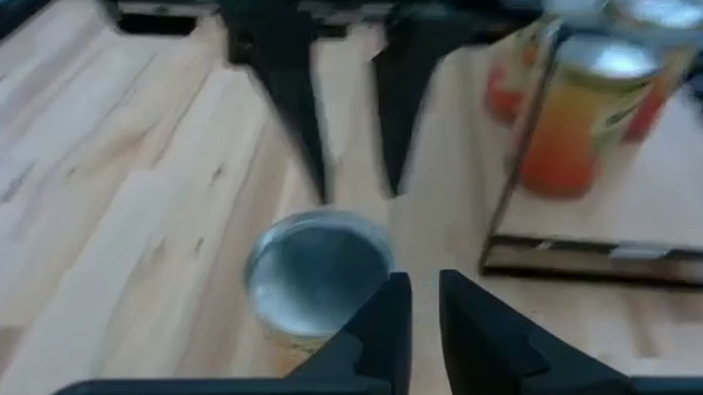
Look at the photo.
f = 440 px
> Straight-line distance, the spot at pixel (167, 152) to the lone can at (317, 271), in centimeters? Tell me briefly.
Around 25.7 cm.
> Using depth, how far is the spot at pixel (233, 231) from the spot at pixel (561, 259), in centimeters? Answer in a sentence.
They're about 24.3 cm apart.
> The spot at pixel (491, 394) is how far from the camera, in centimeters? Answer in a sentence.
It's 6.7 cm away.
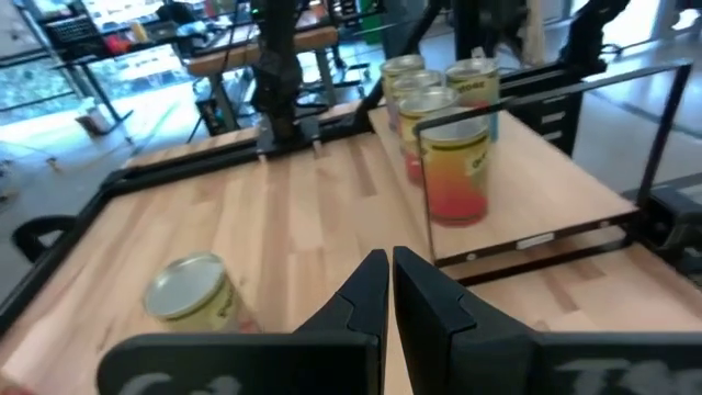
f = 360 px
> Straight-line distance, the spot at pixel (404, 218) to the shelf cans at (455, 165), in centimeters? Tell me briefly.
Around 15.5 cm.
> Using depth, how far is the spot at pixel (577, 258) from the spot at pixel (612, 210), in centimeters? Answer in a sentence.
They're about 5.7 cm apart.
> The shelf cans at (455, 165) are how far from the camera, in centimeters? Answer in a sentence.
It's 31.4 cm away.
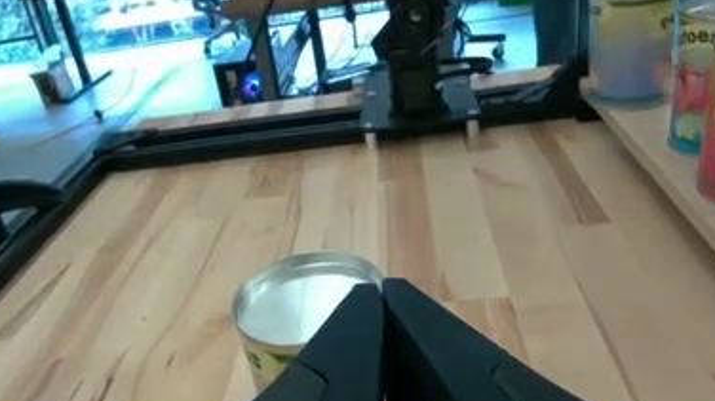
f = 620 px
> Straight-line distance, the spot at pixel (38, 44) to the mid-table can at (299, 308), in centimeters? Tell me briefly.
Around 454.9 cm.
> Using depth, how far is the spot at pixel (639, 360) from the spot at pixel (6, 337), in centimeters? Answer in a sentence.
They're about 41.9 cm apart.
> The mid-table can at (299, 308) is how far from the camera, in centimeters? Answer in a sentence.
It's 26.1 cm away.
